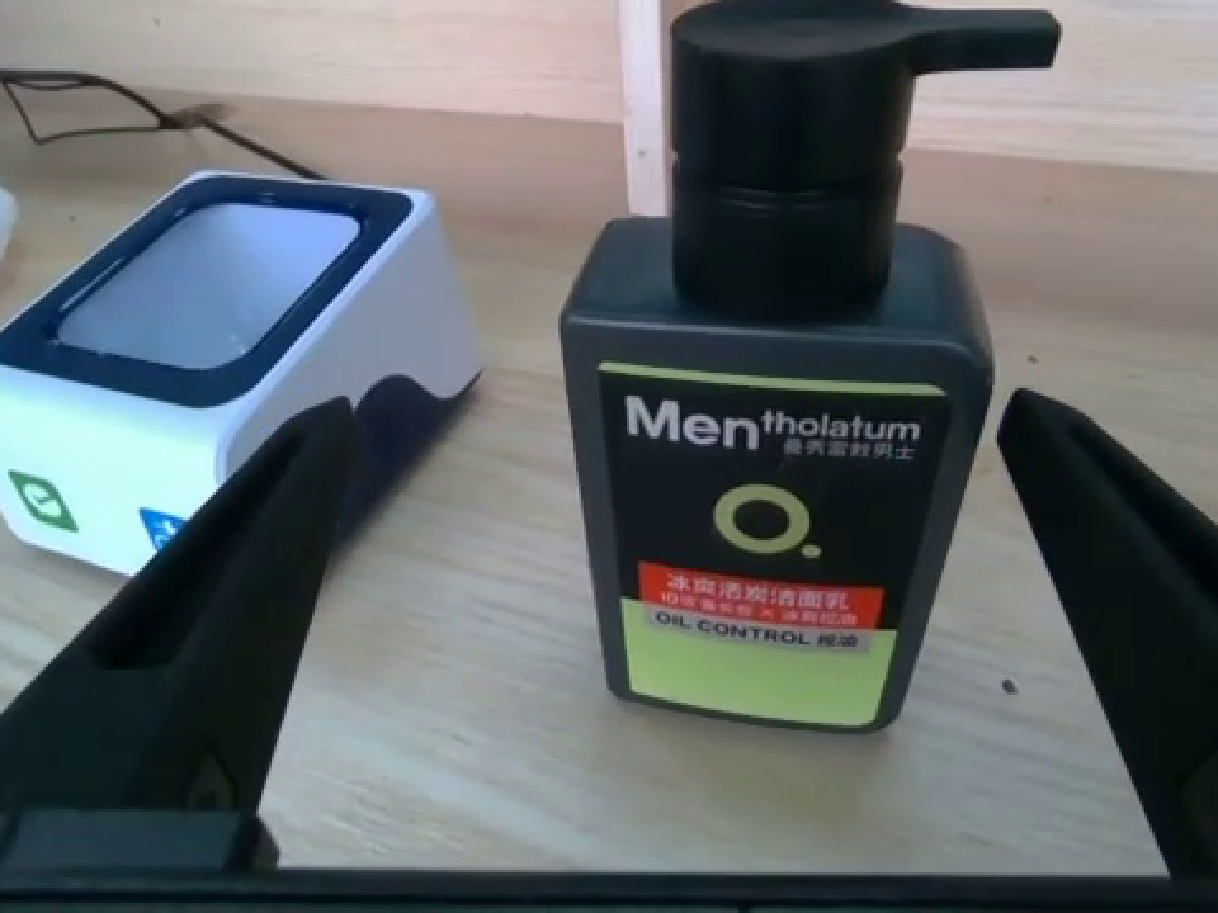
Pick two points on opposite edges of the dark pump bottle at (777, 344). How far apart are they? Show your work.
Real size ≈ 6.1 cm
Endpoints: (567, 303), (990, 386)
Size in pixels = √((990 - 567)² + (386 - 303)²) = 431 px
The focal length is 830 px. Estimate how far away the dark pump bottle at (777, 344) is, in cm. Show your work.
Depth = focal length · real size / size in pixels = 830 · 6.1 / 431 = 11.7 cm
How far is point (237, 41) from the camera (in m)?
0.52
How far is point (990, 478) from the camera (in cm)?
22.9
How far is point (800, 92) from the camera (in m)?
0.10
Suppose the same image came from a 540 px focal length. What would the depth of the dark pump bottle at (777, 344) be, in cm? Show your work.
Depth = focal length · real size / size in pixels = 540 · 6.1 / 431 = 7.6 cm
